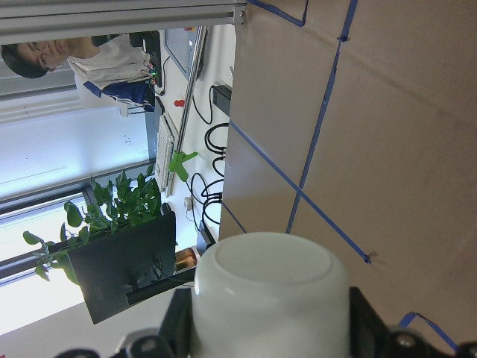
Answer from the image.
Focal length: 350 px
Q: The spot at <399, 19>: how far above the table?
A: 0.000 m
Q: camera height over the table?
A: 0.343 m
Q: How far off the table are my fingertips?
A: 0.278 m
